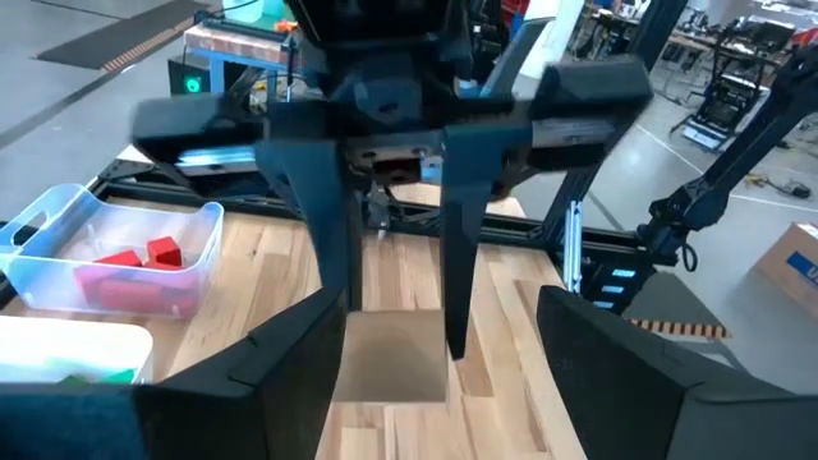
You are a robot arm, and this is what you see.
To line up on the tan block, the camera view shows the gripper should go down.
